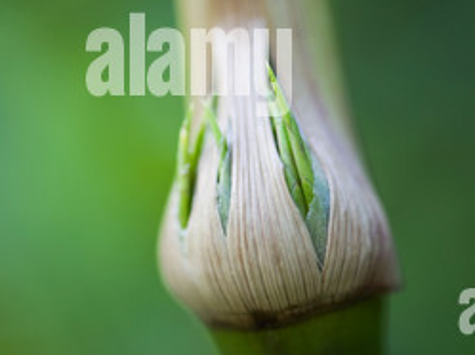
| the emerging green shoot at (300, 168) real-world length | 2.0 centimetres |
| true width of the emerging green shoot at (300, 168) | 0.3 centimetres |
